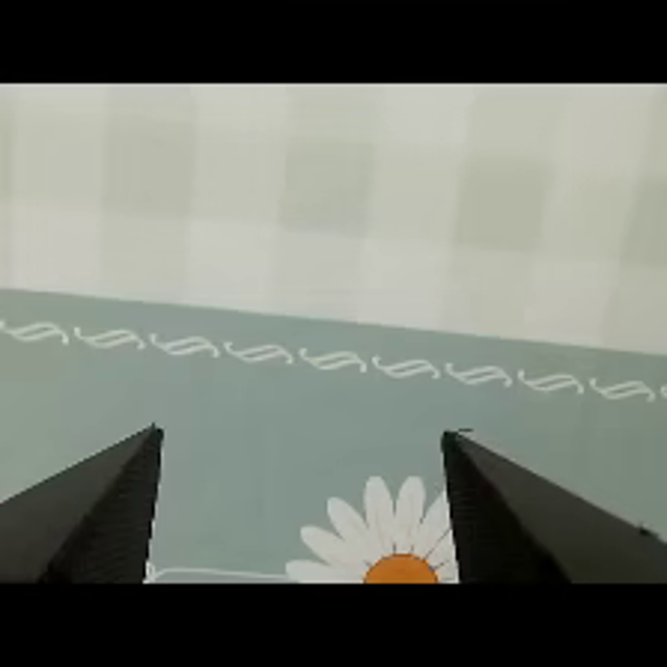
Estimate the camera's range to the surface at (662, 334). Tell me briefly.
The surface at (662, 334) lies at roughly 33.0 centimeters from the camera.
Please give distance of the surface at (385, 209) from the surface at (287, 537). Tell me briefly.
A string stretched from the surface at (385, 209) to the surface at (287, 537) would measure 16.5 centimeters.
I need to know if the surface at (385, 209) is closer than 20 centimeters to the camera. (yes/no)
No.
